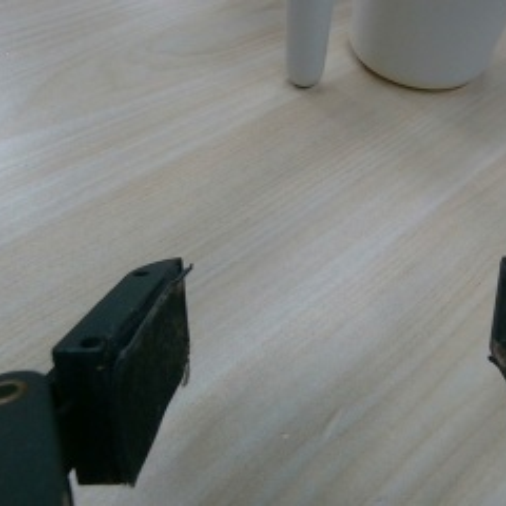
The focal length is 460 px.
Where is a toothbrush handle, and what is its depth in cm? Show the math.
Pixel: (310, 55)
Edge pixels: (287, 44), (325, 44)
Size in pixels = 325 - 287 = 38 px
Real size ≈ 1.6 cm
Distance from the camera = focal length × real size / size in pixels = 460 × 1.6 / 38 = 19.4 cm
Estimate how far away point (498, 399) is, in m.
0.13
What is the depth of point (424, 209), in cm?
17.6
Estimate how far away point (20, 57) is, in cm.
20.5
